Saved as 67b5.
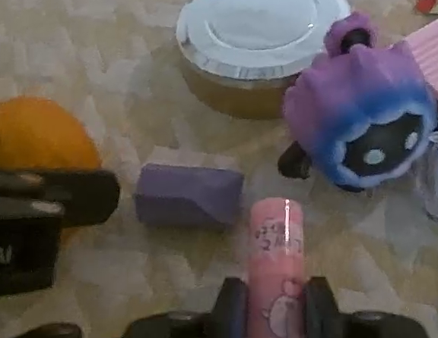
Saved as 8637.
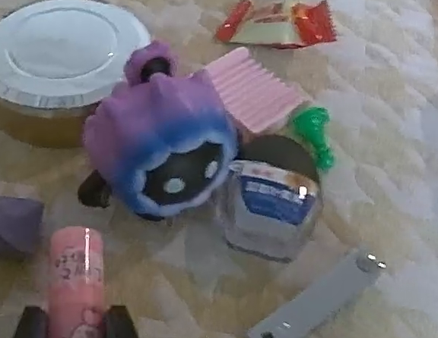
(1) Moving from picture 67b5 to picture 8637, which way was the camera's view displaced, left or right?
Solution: Right.
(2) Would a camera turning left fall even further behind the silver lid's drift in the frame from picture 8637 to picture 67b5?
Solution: Yes.
